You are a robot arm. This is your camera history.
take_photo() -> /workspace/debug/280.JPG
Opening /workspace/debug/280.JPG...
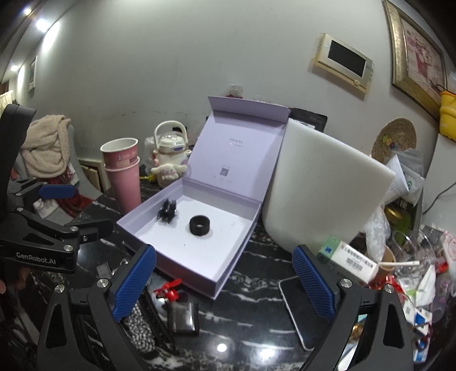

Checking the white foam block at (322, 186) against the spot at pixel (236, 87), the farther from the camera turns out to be the spot at pixel (236, 87).
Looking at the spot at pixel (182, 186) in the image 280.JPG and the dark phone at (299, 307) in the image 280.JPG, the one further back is the spot at pixel (182, 186) in the image 280.JPG.
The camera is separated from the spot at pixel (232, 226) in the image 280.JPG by 40 cm.
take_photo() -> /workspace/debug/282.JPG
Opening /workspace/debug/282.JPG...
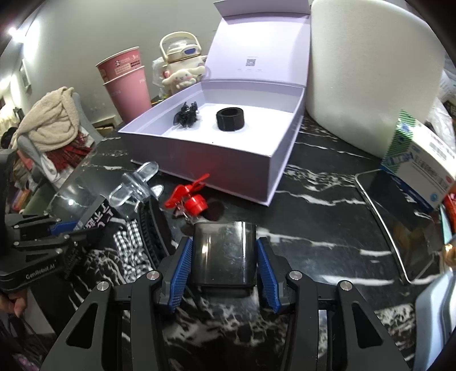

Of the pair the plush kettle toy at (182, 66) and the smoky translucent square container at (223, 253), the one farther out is the plush kettle toy.
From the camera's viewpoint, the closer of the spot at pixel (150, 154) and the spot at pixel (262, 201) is the spot at pixel (262, 201).
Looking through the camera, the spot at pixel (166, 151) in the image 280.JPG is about 43 cm away.
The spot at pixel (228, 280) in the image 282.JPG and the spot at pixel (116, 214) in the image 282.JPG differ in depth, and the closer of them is the spot at pixel (228, 280) in the image 282.JPG.
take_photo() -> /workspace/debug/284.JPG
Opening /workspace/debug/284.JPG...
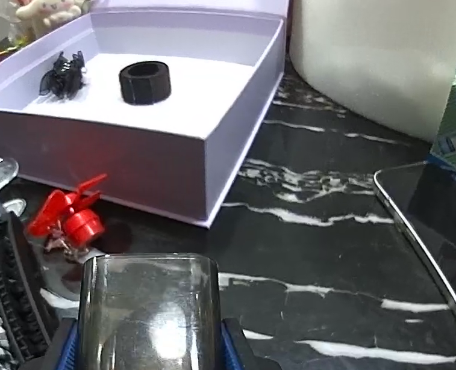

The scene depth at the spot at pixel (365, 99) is 30 cm.
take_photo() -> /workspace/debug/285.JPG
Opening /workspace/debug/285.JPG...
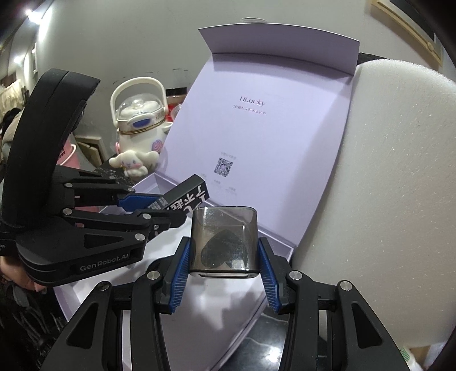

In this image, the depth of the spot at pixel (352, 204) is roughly 12 cm.
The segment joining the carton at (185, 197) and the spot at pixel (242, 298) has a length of 13 cm.
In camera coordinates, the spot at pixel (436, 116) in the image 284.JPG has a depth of 27 cm.
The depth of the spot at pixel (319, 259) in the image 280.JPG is 26 cm.
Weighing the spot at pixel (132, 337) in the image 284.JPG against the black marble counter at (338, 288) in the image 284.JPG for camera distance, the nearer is the spot at pixel (132, 337) in the image 284.JPG.
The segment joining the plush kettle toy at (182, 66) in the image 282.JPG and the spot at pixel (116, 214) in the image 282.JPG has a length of 33 cm.
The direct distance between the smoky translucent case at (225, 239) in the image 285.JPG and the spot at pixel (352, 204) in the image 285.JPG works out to 11 cm.
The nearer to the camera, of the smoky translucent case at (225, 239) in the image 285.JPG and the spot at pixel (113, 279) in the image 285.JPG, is the smoky translucent case at (225, 239) in the image 285.JPG.
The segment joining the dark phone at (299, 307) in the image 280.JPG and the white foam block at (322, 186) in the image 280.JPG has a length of 21 cm.
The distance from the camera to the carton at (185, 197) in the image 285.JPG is 16 cm.
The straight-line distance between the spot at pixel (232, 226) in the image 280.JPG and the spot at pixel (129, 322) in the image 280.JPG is 30 cm.
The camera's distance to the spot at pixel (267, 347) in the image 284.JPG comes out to 15 cm.
